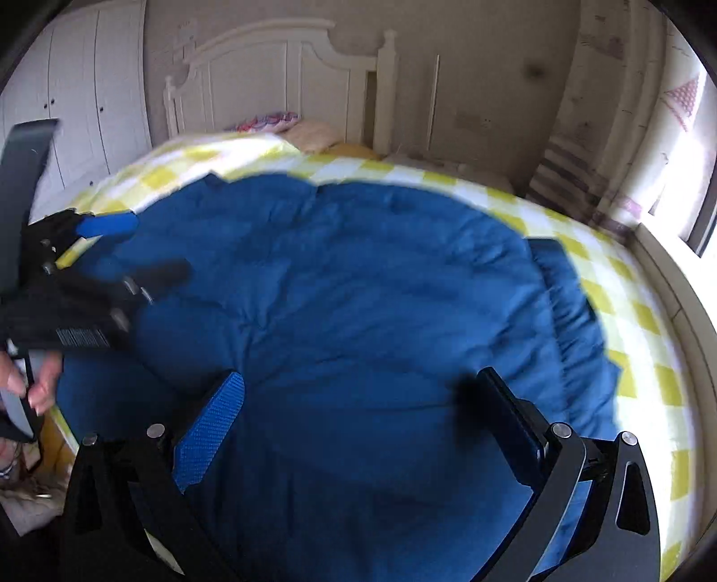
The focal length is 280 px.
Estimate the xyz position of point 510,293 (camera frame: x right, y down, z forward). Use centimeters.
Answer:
(9.1, -0.2, 15.3)

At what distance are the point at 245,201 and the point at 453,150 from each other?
107.5 centimetres

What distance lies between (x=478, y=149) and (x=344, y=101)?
2.009 feet

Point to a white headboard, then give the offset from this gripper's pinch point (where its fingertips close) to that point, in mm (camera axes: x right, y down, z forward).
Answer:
(278, 81), offset (-403, -1077, 874)

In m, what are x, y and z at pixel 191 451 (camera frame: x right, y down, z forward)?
(-0.050, 0.046, 0.061)

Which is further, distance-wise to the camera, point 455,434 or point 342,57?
point 342,57

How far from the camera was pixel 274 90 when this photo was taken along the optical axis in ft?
3.41

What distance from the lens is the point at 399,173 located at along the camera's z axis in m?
0.45

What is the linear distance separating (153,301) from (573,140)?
1.01m

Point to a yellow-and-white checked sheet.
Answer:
[628, 305]

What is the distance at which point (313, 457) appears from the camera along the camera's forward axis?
9.1 centimetres

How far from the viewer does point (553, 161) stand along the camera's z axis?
655 mm

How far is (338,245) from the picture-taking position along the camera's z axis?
174 millimetres

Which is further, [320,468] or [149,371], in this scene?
[149,371]

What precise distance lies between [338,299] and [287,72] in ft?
4.54

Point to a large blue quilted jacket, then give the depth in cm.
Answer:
[359,291], 14.4 cm

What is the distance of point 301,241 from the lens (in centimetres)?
17.9

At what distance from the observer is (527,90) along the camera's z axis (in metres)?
0.72

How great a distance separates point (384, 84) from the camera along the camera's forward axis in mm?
891
